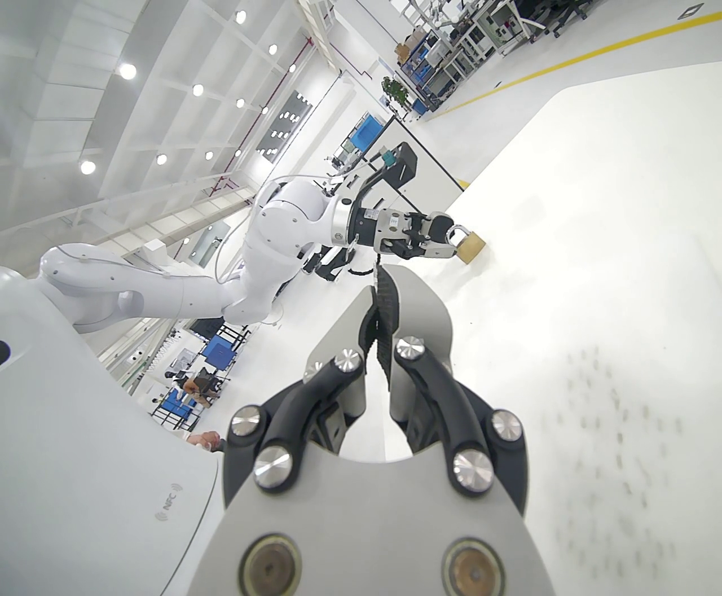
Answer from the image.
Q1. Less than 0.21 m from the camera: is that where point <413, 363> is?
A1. yes

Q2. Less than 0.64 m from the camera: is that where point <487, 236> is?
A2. yes

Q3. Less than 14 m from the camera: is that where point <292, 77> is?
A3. yes

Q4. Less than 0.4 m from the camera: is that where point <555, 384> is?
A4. yes

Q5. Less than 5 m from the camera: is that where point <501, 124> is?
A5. yes

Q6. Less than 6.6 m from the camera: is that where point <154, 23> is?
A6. yes

